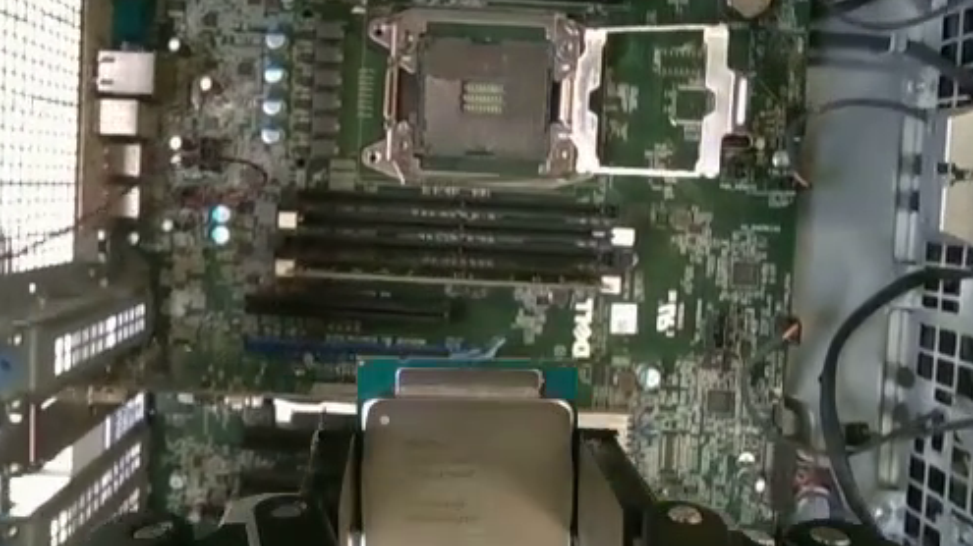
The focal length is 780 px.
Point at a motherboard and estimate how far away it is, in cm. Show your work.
Position in the image: (472, 122)
Edges: (146, 179), (795, 217)
Size in the image = sqrt((795 - 146)**2 + (217 - 179)**2) = 650 px
Real size ~ 29.1 cm
Distance from the camera = focal length * real size / size in the image = 780 * 29.1 / 650 = 34.9 cm
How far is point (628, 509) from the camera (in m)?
0.119
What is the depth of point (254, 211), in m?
0.348
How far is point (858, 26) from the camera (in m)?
0.360
